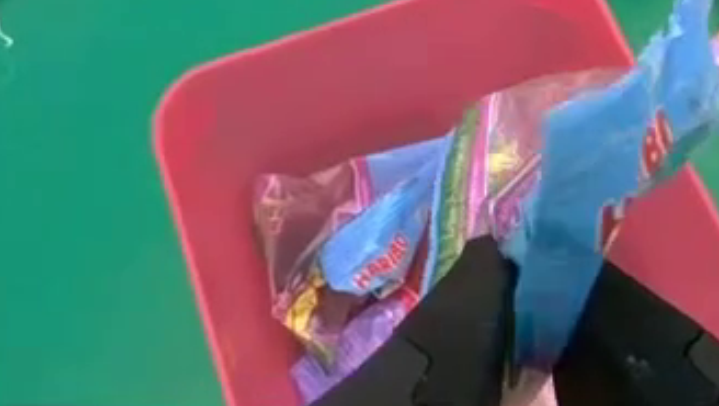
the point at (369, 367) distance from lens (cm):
6.8
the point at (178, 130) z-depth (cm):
19.4
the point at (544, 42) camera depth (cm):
21.3
